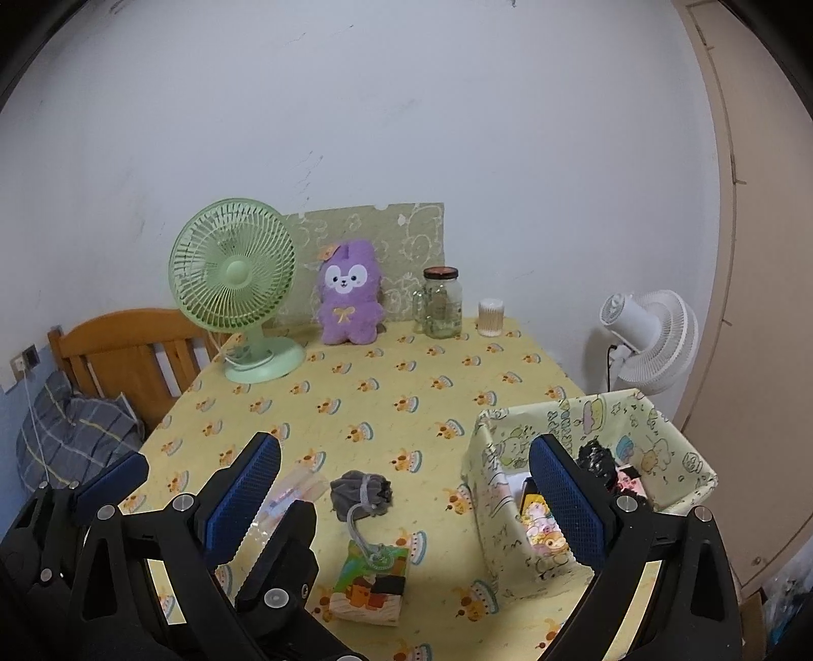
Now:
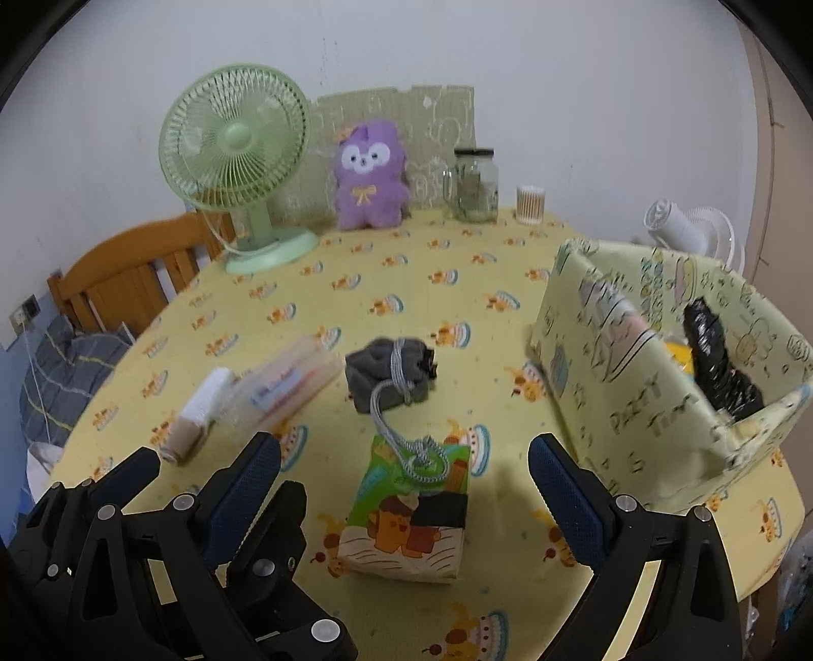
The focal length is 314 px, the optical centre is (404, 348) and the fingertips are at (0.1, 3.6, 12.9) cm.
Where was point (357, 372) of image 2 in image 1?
[338, 496]
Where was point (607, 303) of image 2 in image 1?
[491, 472]
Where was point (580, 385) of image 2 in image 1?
[482, 512]
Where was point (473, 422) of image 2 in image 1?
[416, 529]
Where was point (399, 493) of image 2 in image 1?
[364, 575]
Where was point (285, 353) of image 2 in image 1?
[286, 476]
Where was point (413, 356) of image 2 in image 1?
[375, 489]
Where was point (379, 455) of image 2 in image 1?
[352, 552]
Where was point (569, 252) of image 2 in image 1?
[481, 424]
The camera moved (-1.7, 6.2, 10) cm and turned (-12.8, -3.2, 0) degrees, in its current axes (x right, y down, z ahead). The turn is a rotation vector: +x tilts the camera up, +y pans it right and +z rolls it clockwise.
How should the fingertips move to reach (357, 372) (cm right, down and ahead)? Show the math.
Same point in image 1: (338, 496)
Lens distortion: too large to triangulate
Depth ~ 19.9 cm
Right of the camera = (x - centre x) * depth / focal length = (357 - 404) * 19.9 / 314 = -3.0 cm
Down from the camera = (y - centre y) * depth / focal length = (372 - 348) * 19.9 / 314 = 1.5 cm
Offset = (right, down, depth) - fingertips = (-3.0, 1.5, 19.9) - (0.1, 3.6, 12.9) = (-3.1, -2.1, 7.0) cm
Between the fingers? no
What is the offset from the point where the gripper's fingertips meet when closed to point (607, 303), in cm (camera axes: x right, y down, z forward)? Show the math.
Same point in image 1: (491, 472)
Lens distortion: too large to triangulate
Depth ~ 12.1 cm
Right of the camera ~ 9.3 cm
Down from the camera ~ -2.1 cm
Offset = (right, down, depth) - fingertips = (9.3, -2.1, 12.1) - (0.1, 3.6, 12.9) = (9.2, -5.7, -0.8) cm
Between the fingers? no
